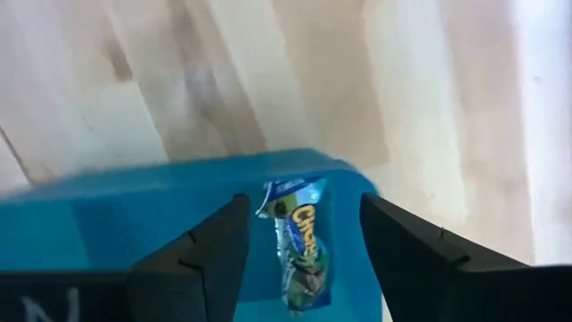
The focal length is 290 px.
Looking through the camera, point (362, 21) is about 6.4 inches away.
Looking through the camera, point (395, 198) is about 7.5 inches away.
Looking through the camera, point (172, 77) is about 6.5 inches away.
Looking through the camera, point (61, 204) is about 7.2 inches away.
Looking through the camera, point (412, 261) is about 2.8 inches away.
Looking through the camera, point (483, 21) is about 6.5 inches away.
